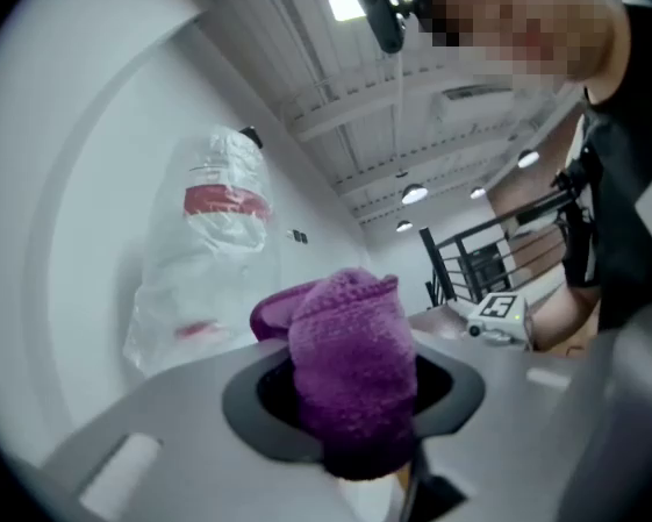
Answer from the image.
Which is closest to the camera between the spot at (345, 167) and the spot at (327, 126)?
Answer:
the spot at (327, 126)
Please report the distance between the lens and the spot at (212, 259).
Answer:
8.9in
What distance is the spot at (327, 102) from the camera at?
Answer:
63.5in
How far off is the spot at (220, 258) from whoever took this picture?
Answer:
9.2in
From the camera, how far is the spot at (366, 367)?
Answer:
2.6in
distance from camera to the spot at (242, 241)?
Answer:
10.5in
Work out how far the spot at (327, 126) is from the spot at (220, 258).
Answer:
86.0in
